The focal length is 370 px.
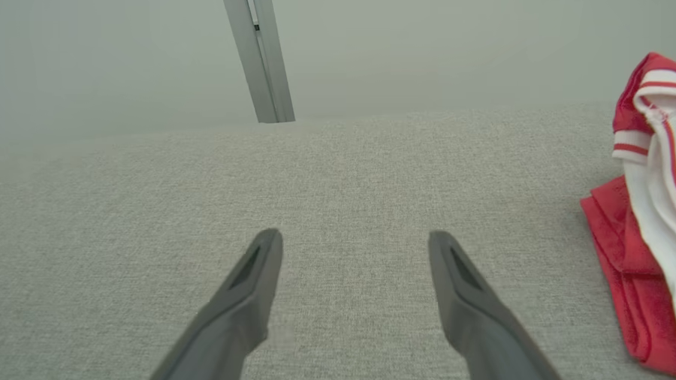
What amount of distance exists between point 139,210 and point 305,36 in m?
0.453

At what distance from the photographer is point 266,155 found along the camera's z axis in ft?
1.175

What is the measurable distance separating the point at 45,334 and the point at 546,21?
28.92 inches

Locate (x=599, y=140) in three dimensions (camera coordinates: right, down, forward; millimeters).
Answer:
(223, -42, 313)

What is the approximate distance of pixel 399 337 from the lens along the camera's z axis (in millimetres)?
180

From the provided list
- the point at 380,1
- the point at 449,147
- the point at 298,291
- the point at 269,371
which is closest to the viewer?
the point at 269,371

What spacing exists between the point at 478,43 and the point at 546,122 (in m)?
0.334

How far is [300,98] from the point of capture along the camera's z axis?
709mm

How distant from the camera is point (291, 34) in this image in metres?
0.648

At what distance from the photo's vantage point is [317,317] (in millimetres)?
195

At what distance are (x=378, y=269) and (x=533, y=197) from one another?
0.411 ft

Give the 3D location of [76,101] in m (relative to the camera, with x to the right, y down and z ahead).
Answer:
(-0.521, -0.176, 0.742)

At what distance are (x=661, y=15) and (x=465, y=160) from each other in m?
0.557

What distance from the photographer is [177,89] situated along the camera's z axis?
0.716 metres

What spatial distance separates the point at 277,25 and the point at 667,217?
610mm

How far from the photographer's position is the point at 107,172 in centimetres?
38.4

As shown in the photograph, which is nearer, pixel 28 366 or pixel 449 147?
pixel 28 366

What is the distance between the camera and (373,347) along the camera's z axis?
0.584 feet

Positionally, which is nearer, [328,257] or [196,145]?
[328,257]

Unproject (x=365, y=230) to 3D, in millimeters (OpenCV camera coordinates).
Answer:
(18, 27, 245)

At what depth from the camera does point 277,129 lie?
413mm

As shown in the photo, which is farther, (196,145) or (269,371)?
(196,145)

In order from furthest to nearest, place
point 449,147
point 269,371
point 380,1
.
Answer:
point 380,1, point 449,147, point 269,371
